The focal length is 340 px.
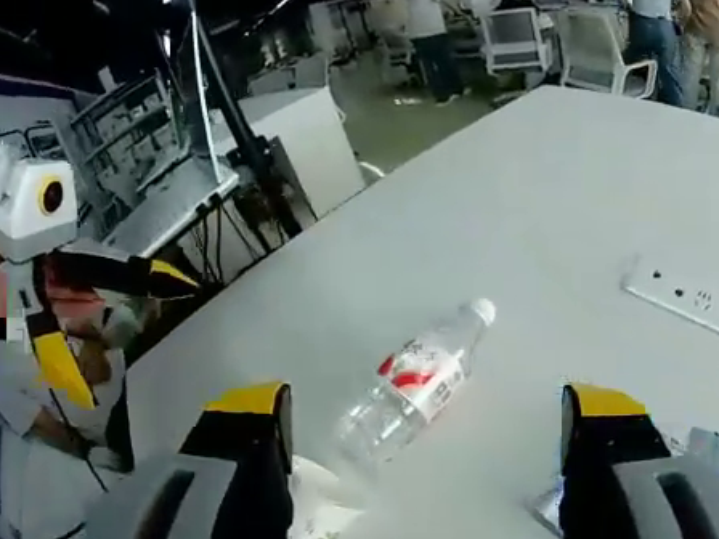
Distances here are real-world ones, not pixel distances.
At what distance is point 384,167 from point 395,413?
2.274 m

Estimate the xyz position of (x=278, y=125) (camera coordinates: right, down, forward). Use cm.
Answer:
(-45.5, -74.5, 165.4)

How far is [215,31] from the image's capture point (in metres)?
3.532

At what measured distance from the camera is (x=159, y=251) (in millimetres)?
409

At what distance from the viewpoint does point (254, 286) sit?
501mm

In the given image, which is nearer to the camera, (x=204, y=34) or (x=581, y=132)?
(x=204, y=34)

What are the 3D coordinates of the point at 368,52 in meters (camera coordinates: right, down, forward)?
(0.014, -3.277, 4.385)

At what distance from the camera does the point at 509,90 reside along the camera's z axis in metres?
2.670

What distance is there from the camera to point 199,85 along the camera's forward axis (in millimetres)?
354

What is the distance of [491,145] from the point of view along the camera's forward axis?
1.843 feet

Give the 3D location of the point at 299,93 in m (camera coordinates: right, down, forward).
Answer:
(-0.402, -1.045, 1.839)

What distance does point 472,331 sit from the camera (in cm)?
26.2

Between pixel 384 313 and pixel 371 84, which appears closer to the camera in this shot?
pixel 384 313

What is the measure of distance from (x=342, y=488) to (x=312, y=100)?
1.844 m

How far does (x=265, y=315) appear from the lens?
1.449ft

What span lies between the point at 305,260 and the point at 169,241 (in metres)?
0.204

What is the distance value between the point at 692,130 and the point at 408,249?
2.019 feet

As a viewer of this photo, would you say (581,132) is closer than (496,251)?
No

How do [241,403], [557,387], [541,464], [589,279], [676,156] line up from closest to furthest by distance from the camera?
[241,403], [541,464], [557,387], [589,279], [676,156]

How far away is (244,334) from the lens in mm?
428

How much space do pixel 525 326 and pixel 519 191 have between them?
0.232m

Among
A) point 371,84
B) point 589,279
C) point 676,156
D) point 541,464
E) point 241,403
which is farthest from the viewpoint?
point 371,84

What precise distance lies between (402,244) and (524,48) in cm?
249.6
